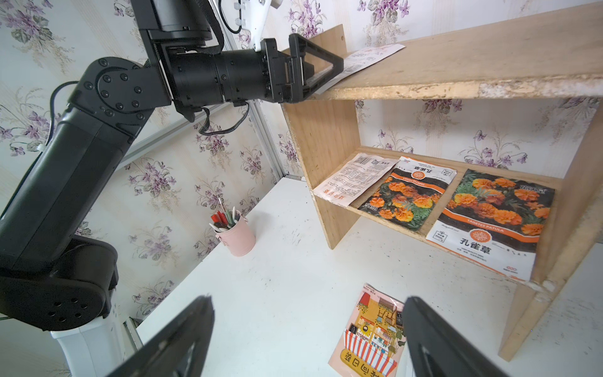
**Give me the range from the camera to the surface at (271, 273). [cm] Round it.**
62 cm

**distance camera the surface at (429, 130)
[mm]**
566 mm

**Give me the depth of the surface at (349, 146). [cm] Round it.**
55 cm

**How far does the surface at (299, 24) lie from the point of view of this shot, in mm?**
593 mm

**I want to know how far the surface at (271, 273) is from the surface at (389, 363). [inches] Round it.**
14 in

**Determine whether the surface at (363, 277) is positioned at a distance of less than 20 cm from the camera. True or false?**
false

